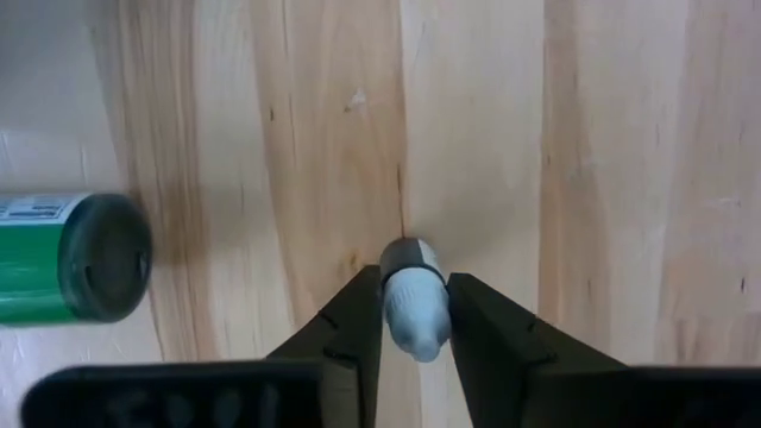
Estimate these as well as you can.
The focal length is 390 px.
- finger-to-small white-tipped bottle gap (centimeters): 2
